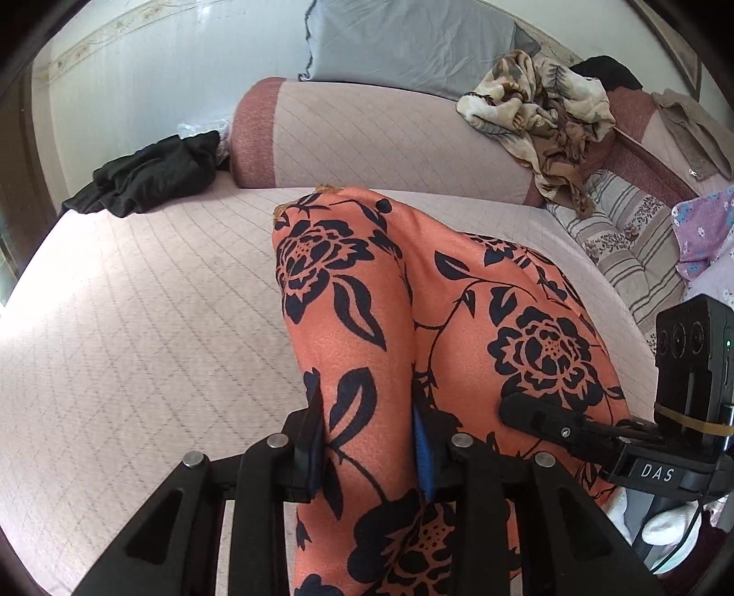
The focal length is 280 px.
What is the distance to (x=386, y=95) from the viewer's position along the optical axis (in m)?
0.47

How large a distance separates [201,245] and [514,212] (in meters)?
0.64

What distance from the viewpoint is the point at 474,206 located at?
530 millimetres

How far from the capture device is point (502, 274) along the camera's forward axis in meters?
0.16

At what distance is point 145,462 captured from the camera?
15.6cm

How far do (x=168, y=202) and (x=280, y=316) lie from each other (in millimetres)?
355

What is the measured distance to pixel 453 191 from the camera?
573mm

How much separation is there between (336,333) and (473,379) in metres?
0.08

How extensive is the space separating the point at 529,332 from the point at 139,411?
12.27 inches

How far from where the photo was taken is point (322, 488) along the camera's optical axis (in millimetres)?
84

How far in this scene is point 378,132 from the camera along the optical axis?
18.50 inches

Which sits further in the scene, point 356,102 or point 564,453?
point 356,102

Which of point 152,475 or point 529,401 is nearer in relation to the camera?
point 529,401

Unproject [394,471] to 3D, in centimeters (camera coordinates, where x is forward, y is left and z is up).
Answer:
(8.4, -1.0, -5.3)

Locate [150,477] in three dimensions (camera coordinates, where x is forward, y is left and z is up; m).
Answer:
(0.149, 0.176, -0.132)

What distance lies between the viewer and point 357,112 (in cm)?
45.0

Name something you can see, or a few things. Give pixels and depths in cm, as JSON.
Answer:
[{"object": "black garment", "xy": [152, 172], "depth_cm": 34.3}, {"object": "pink quilted sofa seat", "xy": [138, 330], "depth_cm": 23.6}, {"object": "patterned blanket", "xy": [546, 119], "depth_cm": 48.1}, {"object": "orange floral garment", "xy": [363, 330], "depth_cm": 10.9}]

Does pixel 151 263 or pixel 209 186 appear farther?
pixel 209 186
